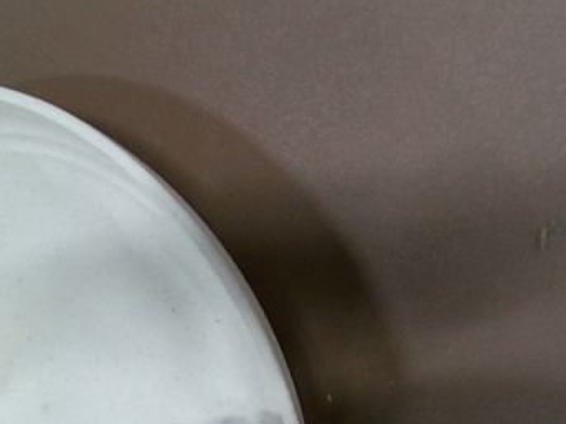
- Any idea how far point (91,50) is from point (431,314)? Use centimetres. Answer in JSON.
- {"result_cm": 11.2}
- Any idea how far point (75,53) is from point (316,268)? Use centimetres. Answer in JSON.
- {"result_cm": 8.7}
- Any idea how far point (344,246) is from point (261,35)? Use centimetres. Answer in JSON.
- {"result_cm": 5.4}
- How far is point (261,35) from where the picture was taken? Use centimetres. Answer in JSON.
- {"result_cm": 15.3}
